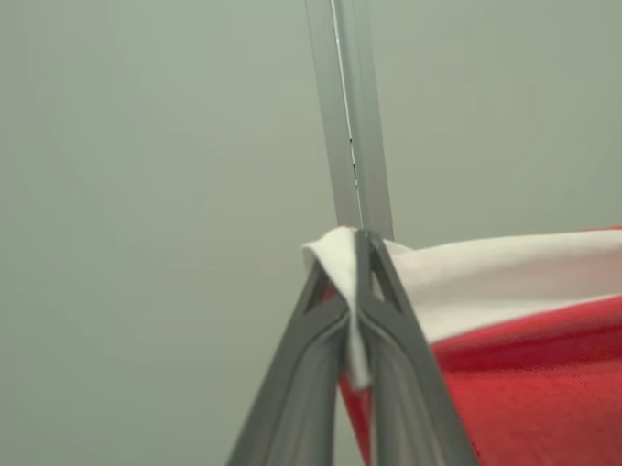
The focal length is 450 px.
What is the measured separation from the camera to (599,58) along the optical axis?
0.557 meters

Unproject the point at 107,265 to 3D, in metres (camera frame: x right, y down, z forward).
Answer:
(-0.208, 0.033, 0.471)

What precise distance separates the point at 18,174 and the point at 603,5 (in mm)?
713

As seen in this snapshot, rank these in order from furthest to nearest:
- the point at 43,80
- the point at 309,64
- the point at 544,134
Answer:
the point at 544,134, the point at 309,64, the point at 43,80

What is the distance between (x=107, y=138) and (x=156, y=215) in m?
0.090

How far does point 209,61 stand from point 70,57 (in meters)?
0.131

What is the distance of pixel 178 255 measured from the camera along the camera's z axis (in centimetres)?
48.6

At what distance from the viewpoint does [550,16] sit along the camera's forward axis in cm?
53.6

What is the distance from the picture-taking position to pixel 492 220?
557 mm

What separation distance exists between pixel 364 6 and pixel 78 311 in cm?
45.1

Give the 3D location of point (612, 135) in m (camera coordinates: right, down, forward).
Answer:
(0.410, -0.132, 0.577)

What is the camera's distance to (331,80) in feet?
1.642

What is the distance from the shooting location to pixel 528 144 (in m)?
0.557

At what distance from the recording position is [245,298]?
509 mm

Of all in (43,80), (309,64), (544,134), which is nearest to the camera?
(43,80)

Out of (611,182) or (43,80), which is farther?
(611,182)

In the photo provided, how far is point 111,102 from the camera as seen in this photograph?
0.452m

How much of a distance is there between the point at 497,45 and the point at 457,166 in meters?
0.157

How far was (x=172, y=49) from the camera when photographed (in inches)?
18.06

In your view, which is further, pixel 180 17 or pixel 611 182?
pixel 611 182

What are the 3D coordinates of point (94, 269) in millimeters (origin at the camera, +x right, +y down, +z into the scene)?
(-220, 37, 469)

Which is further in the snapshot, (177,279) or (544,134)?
(544,134)

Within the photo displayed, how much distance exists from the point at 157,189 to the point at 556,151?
1.624 ft
